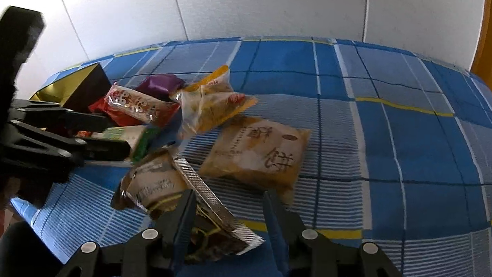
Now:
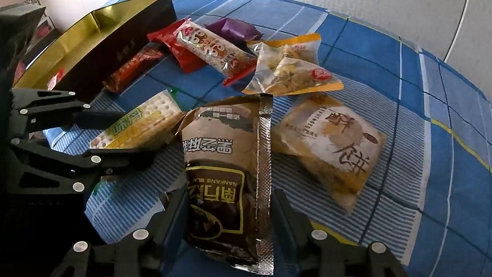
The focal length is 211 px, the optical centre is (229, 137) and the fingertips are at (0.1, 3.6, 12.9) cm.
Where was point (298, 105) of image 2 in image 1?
[222, 133]
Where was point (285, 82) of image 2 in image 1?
[209, 116]
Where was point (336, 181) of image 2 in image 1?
[270, 183]
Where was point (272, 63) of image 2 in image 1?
[194, 105]
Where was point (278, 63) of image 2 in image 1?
[199, 103]
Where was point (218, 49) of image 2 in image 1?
[142, 105]
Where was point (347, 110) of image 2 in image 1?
[266, 122]
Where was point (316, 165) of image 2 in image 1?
[247, 175]
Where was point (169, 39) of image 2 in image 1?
[105, 106]
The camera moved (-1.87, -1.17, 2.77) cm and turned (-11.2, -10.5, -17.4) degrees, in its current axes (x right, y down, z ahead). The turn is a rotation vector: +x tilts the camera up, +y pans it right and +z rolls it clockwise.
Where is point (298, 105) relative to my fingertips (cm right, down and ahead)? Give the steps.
Match in image 1: (222, 133)
Lens distortion: too large to triangulate
Estimated depth ≈ 15.8 cm
Right of the camera ≈ 5.4 cm
Down from the camera ≈ -2.5 cm
From the fingertips = (right, down, depth) - fingertips = (5.4, -2.5, 15.8) - (0.1, 3.6, 12.9) = (5.3, -6.1, 2.9) cm
Between the fingers? no
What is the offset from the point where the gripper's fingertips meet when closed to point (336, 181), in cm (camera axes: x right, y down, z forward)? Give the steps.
Match in image 1: (270, 183)
Lens distortion: too large to triangulate
Estimated depth ≈ 11.7 cm
Right of the camera ≈ 6.7 cm
Down from the camera ≈ 2.7 cm
From the fingertips = (right, down, depth) - fingertips = (6.7, 2.7, 11.7) - (0.1, 3.6, 12.9) = (6.6, -0.9, -1.2) cm
Between the fingers? no
